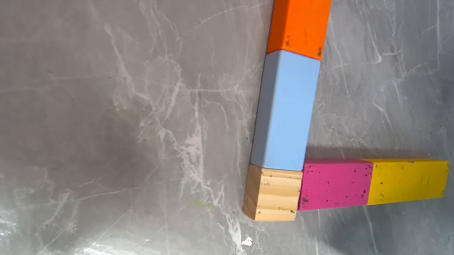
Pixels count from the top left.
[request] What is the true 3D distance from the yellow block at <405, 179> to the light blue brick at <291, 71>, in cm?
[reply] 13.0cm
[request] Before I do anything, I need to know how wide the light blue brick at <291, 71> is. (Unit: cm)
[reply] 3.2cm
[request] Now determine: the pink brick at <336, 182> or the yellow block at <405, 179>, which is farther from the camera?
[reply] the yellow block
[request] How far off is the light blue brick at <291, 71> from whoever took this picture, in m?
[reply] 0.142m
